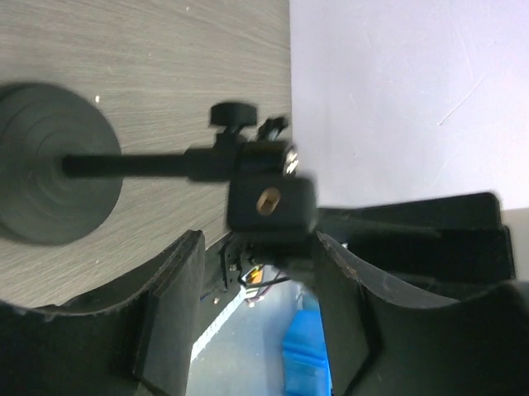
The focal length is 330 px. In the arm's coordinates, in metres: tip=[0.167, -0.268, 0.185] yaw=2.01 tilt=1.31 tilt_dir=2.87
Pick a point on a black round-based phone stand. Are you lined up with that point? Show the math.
Black round-based phone stand: pixel (48, 123)
Spot straight below the gripper: (34, 222)
Gap right in the picture ≈ 0.008 m
Gap up in the picture ≈ 0.064 m
Picture right, in the arm's axes = (cos(yaw), sin(yaw)) = (cos(2.01), sin(2.01)) = (-0.425, 0.905)
Picture up, in the arm's axes = (-sin(yaw), cos(yaw)) = (-0.905, -0.425)
Move = gap right × picture right + gap up × picture up = 0.008 × (-0.425, 0.905) + 0.064 × (-0.905, -0.425) = (-0.061, -0.020) m
New position = tip + move = (0.167, -0.268) + (-0.061, -0.020) = (0.106, -0.288) m
Distance to move = √((-0.061)² + (-0.020)²) = 0.064 m
Lined up (within 0.02 m)? 0.064 ≥ 0.02, so no
